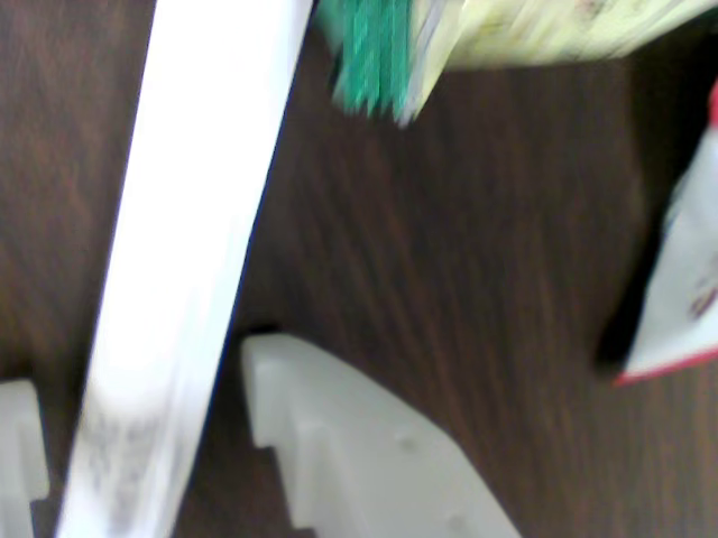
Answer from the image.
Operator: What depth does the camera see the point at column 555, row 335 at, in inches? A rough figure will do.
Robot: 6 inches
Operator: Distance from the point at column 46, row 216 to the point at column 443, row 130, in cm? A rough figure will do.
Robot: 11 centimetres
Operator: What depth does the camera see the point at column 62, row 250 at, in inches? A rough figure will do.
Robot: 4 inches
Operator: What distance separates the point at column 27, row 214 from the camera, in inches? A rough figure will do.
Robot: 4 inches
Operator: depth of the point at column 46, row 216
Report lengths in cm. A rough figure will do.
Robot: 10 centimetres
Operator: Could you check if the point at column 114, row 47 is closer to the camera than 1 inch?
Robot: nope
